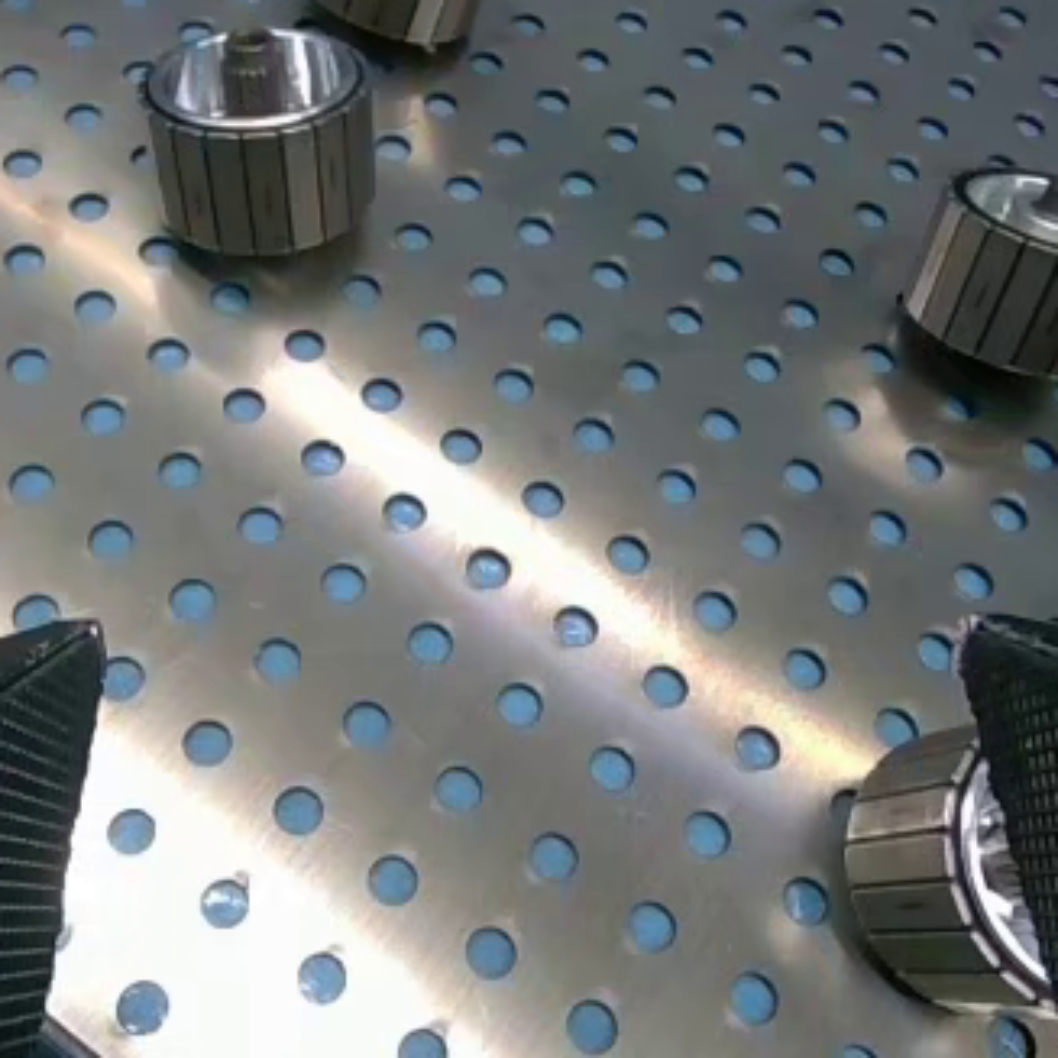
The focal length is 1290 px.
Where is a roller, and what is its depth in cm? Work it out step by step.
Location: (956, 871)
Edges: (892, 752), (970, 1012)
Apparent size = √((970 - 892)² + (1012 - 752)²) = 271 px
Actual size ≈ 3.3 cm
Depth = focal length × actual size / apparent size = 1290 × 3.3 / 271 = 15.7 cm
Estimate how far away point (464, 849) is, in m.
0.171
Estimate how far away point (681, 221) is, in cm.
23.6
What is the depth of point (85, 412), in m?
0.199
